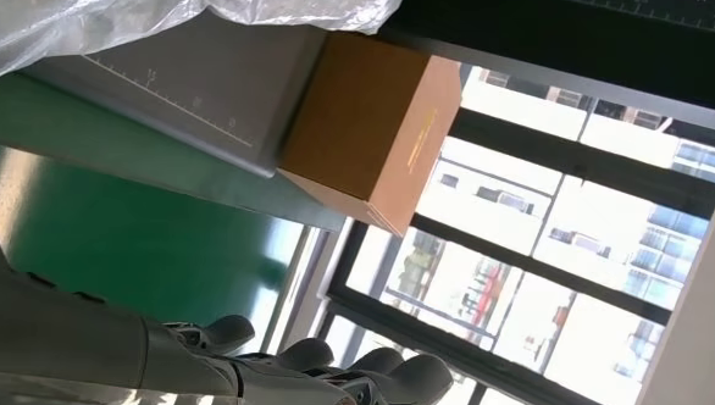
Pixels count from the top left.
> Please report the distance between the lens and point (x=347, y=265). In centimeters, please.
343.9 cm
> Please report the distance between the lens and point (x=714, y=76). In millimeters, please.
357 mm
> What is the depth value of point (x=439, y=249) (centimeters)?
333.4 cm
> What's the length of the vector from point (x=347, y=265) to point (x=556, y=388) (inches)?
55.2 in
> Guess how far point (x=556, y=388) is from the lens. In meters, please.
2.917 m
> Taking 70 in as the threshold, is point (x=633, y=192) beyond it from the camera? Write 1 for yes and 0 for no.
1
